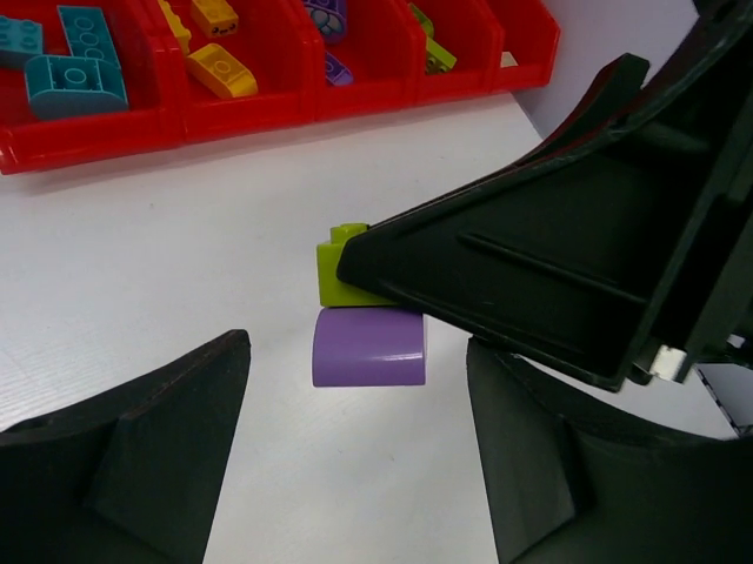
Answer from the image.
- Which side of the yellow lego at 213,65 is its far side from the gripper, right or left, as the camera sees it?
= left
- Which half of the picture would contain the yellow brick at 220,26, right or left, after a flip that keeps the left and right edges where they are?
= left
